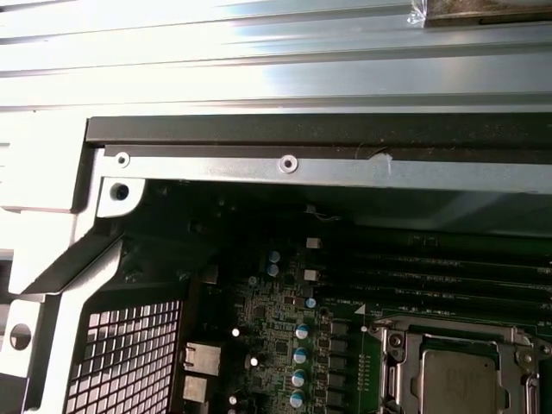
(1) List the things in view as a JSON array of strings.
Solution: ["computer case", "green circuit board", "processor in a metal socket frame", "long dark slots", "capacitors", "mesh grille", "metal ports", "ridged metallic surface"]
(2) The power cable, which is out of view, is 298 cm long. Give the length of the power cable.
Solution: The power cable is 298 cm long.
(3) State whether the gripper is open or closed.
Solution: The gripper can't be seen in this photo, so I can't tell whether it is open or closed.
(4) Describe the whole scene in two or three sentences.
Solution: The photo looks down into an open computer case with a green circuit board inside. A processor sits in a metal socket frame at the lower right, and there is a dark mesh grille at the lower left. The case rests against a bright, ridged metallic surface.
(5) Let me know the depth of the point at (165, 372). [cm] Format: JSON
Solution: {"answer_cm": 18.7}
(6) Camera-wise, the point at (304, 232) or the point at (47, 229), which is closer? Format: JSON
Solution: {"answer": "point at (47, 229)"}
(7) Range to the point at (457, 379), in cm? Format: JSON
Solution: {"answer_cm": 17.9}
